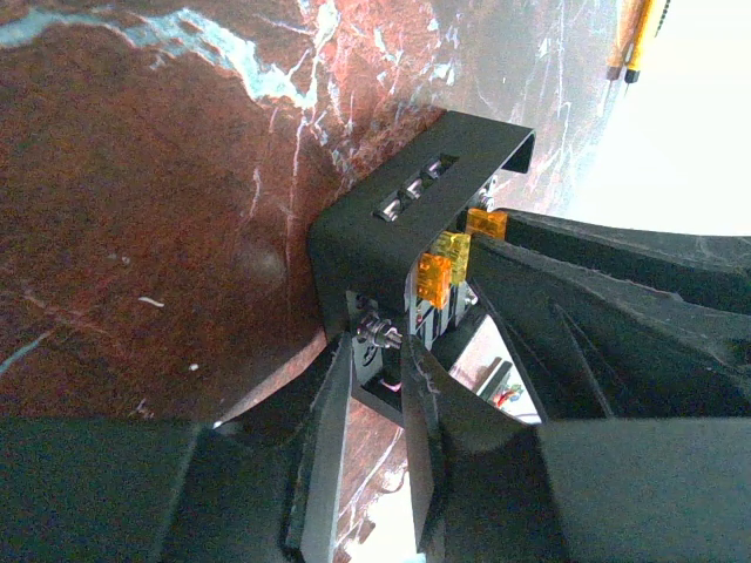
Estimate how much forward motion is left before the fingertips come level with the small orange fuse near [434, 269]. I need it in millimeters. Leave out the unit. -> 7
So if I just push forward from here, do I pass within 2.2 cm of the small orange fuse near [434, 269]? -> no
